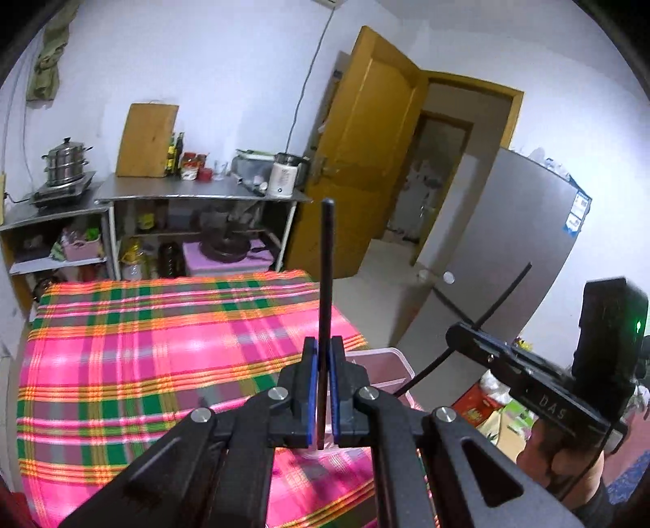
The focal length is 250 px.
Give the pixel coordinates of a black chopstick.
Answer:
(326,276)

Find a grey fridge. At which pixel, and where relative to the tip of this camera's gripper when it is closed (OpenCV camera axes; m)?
[508,252], offset (0.782, -0.149, 0.697)

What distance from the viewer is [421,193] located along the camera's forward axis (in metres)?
3.588

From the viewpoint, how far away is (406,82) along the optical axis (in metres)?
1.314

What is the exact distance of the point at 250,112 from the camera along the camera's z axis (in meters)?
1.280

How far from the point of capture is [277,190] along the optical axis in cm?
127.5

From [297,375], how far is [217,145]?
1613mm

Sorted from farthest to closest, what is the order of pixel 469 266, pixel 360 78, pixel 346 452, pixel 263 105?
pixel 263 105 → pixel 360 78 → pixel 469 266 → pixel 346 452

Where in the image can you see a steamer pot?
(65, 162)

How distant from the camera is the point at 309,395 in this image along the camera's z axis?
0.263 ft

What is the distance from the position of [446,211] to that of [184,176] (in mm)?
2671

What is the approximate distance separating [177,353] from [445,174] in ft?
12.388

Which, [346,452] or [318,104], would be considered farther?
[318,104]

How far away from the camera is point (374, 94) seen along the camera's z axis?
128.1cm

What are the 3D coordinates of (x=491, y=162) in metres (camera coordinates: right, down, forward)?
(1.841, -1.266, 2.025)

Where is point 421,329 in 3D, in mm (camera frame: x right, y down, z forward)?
(524, 262, 1213)

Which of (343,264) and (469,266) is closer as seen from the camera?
(469,266)

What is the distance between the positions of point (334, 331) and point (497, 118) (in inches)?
117.17

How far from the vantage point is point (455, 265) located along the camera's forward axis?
3.408 ft

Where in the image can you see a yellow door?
(366,154)

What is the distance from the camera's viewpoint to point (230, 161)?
4.620 feet
